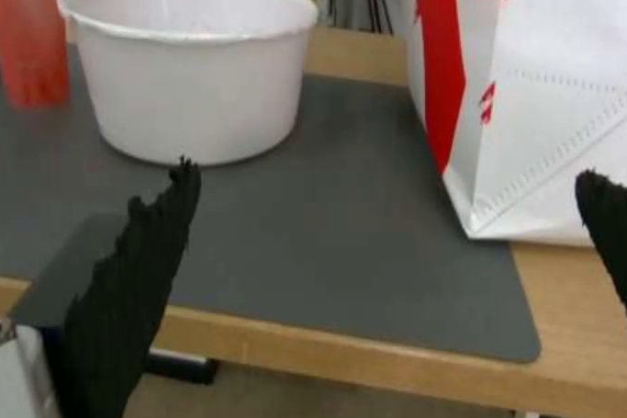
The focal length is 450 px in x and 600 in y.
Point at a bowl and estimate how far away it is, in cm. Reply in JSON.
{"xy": [193, 59], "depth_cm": 34.3}
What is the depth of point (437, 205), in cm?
39.2
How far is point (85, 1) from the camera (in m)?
0.434
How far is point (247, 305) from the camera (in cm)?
28.0
